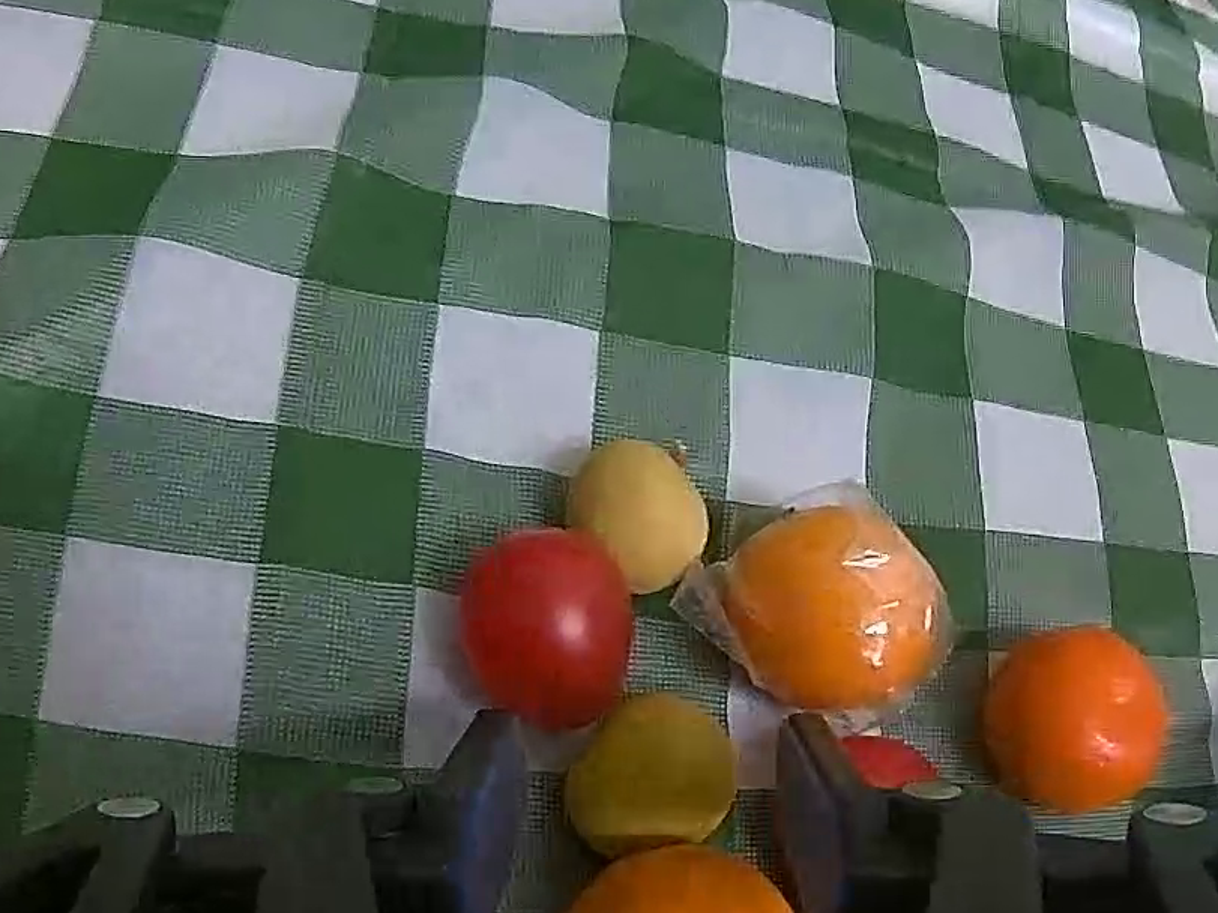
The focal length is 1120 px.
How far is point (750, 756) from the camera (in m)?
0.196
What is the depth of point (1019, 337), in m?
0.263
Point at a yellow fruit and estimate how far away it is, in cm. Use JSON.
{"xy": [651, 774], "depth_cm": 16.9}
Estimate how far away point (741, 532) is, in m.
0.219
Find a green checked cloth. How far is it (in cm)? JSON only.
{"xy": [838, 98], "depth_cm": 28.1}
